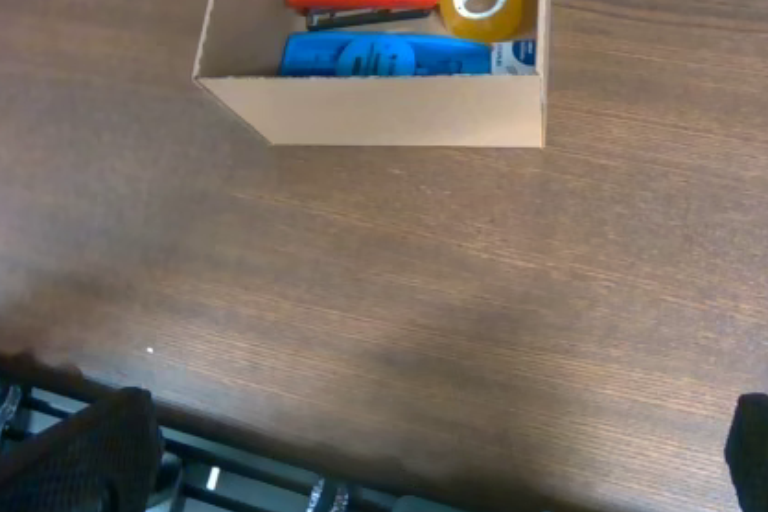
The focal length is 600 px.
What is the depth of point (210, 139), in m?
0.435
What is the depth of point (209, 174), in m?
0.427
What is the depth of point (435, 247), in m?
0.385
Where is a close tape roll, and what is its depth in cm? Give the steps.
Pixel: (481, 24)
Edges: (441, 1), (522, 1)
Apparent size = 522 − 441 = 81 px
Physical size ≈ 5.5 cm
Depth = focal length × physical size / apparent size = 600 × 5.5 / 81 = 40.7 cm
